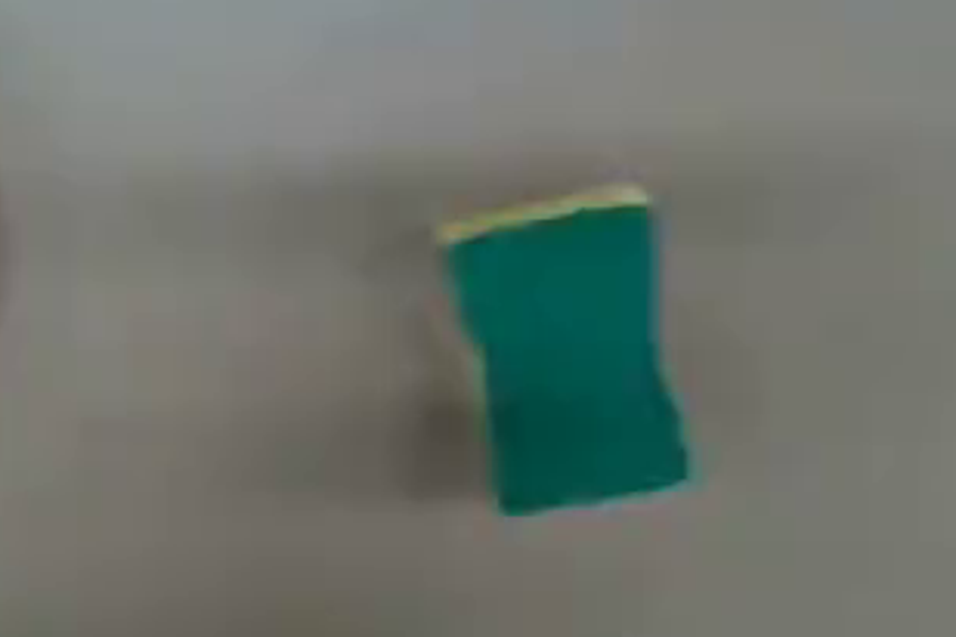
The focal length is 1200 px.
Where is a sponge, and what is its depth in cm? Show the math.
Position in the image: (549, 276)
Edge pixels: (541, 204), (603, 498)
Size in the image = sqrt((603 - 541)**2 + (498 - 204)**2) = 300 px
True size ~ 10.2 cm
Depth = focal length * true size / size in the image = 1200 * 10.2 / 300 = 40.8 cm
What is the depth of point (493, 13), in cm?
39.4
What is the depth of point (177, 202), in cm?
40.8
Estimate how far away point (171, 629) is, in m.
0.44
